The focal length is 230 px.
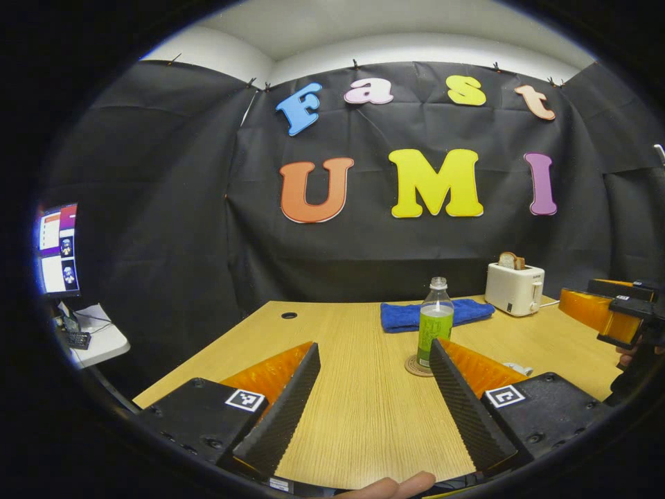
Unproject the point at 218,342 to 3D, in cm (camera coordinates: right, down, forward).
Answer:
(-29.8, 25.5, 45.3)

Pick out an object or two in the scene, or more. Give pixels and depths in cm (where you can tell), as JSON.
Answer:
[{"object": "white toaster", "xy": [515, 287], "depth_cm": 44.3}, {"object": "white side table", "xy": [94, 336]}, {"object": "monitor", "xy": [57, 246]}, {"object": "blue towel", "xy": [413, 314], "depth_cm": 54.6}]

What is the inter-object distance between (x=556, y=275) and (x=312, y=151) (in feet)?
3.681

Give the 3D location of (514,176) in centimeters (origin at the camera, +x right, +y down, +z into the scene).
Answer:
(65.8, -32.2, 56.3)

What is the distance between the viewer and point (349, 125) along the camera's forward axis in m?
0.748

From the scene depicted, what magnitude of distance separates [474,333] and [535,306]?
0.237m

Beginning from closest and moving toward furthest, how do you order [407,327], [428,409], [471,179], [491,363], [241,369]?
[491,363] < [428,409] < [241,369] < [407,327] < [471,179]

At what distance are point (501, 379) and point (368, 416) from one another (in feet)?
0.821

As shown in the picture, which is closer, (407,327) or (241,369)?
(241,369)

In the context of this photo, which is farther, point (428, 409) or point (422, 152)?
point (422, 152)

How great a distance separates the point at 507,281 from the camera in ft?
1.596

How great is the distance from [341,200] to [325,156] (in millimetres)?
222

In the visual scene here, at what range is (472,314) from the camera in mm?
478

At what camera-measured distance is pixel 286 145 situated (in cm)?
81.1

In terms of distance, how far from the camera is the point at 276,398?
8.0 cm

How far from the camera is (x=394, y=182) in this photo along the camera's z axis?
0.694 metres

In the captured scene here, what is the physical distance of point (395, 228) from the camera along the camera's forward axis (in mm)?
691

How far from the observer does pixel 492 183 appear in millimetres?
599
